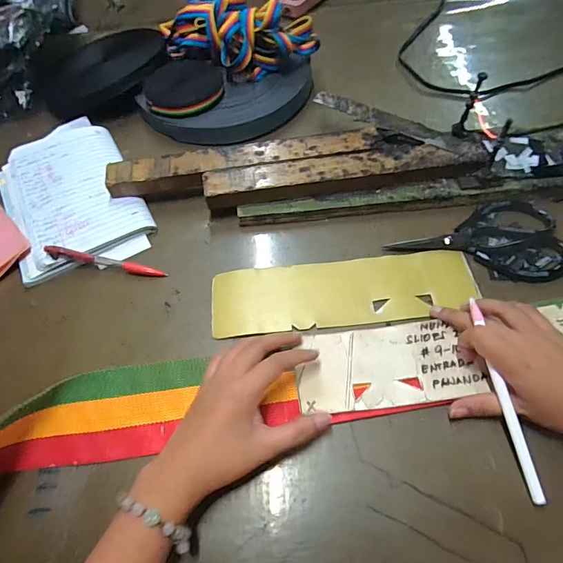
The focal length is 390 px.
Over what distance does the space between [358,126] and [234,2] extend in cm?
25.6

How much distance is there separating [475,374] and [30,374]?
42.3cm

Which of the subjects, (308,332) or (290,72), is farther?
(290,72)

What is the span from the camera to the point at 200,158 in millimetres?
462

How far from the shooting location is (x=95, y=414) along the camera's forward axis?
357 mm

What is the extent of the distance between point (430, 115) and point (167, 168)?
35.2cm

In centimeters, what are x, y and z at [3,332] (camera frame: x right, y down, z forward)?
(-28.7, 5.3, 40.5)

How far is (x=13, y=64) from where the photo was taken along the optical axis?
540 millimetres

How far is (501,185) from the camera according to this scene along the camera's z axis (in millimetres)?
457

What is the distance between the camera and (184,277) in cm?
43.1

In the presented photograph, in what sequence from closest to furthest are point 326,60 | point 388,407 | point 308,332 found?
point 388,407, point 308,332, point 326,60

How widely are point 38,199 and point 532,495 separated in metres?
0.58

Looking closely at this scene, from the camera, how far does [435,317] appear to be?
387 millimetres

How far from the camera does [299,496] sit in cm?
32.1

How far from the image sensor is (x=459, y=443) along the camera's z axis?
0.34 metres

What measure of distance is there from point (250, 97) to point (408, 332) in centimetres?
38.4

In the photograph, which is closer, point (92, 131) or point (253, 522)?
point (253, 522)

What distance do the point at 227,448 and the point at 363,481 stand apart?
118 mm

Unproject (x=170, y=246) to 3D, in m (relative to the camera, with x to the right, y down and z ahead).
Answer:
(-0.127, -0.040, 0.452)

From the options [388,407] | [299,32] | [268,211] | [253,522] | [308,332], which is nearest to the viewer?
[253,522]

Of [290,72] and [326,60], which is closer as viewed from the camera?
[290,72]

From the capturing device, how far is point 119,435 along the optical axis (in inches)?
14.00

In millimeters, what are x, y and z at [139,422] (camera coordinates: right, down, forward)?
(-131, 130, 363)
